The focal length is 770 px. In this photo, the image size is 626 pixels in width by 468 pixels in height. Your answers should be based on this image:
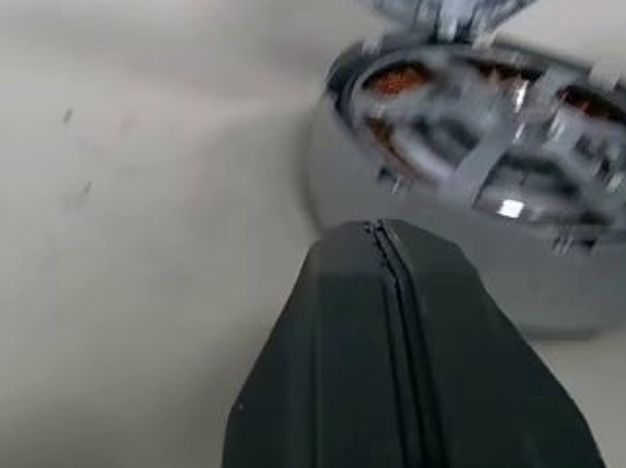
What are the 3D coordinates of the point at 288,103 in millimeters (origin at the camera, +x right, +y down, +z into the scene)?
(-7, -37, 217)

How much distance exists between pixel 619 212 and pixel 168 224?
3.81 inches

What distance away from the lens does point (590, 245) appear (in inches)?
5.93

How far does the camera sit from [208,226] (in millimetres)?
171

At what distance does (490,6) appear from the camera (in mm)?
199

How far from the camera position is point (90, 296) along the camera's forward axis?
0.148 meters

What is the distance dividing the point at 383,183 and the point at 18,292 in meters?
0.073

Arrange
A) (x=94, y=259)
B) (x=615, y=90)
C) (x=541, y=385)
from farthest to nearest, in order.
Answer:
(x=615, y=90) > (x=94, y=259) > (x=541, y=385)

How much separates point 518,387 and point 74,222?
120 mm

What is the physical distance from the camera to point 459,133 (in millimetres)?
176

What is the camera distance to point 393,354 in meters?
0.068

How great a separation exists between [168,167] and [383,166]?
0.059m

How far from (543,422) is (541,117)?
133 millimetres

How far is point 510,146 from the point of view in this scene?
173 mm

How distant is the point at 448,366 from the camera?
66 millimetres

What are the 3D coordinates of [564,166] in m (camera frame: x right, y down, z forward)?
(0.056, -0.015, 0.171)

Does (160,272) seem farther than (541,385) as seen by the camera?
Yes

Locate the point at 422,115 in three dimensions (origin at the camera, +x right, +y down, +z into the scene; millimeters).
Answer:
(26, -28, 179)

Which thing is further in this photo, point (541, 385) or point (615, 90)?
point (615, 90)

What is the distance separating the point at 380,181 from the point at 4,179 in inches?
3.33

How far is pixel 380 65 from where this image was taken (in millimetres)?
190

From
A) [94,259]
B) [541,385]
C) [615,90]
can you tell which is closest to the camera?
[541,385]
